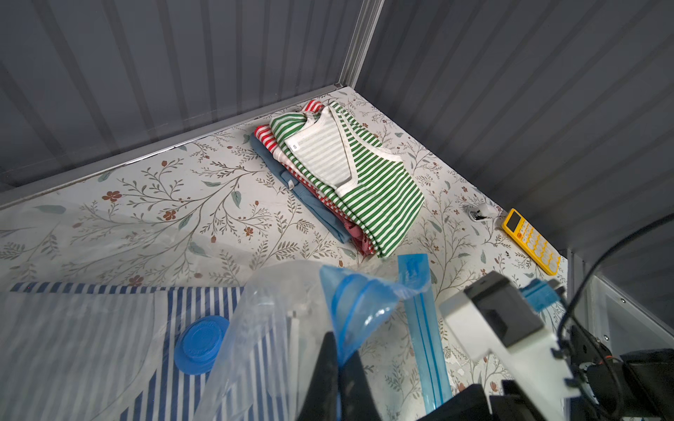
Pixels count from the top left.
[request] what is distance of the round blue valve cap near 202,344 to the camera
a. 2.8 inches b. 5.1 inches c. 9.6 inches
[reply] c.
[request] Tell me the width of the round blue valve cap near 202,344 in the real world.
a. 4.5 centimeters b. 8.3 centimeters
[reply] a.
